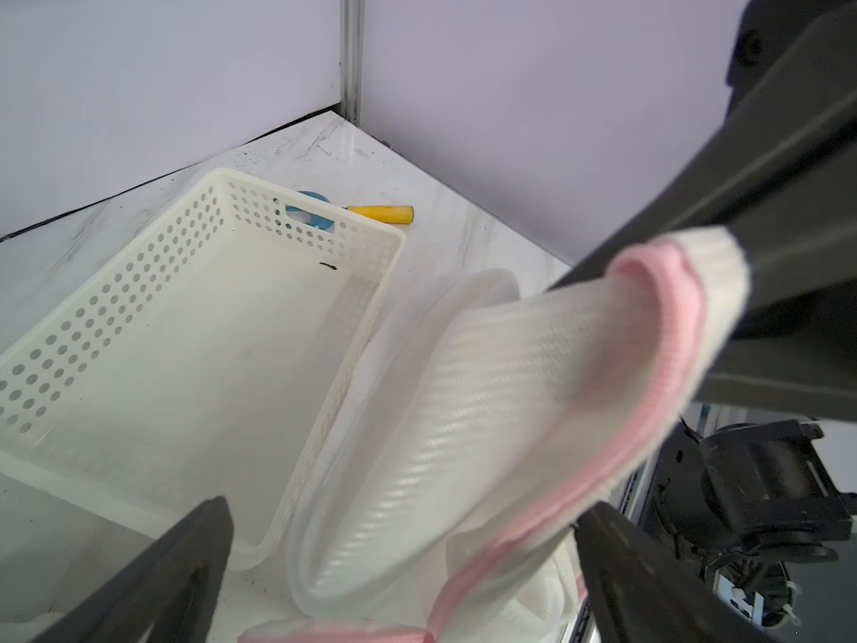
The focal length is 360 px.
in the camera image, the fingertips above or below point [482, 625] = above
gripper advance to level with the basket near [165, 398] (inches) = 8.8
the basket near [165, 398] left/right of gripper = left
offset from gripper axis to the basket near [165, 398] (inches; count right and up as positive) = (-9.5, -5.6)
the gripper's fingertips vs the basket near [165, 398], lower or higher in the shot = lower
